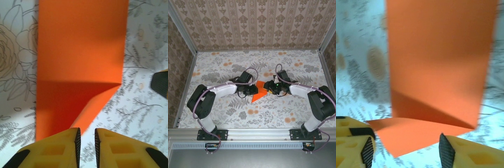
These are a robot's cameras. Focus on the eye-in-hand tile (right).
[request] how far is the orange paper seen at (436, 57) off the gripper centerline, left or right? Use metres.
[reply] Roughly 0.025 metres right.
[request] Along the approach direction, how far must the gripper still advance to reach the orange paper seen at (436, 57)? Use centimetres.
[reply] Roughly 5.7 centimetres ahead of the tips.
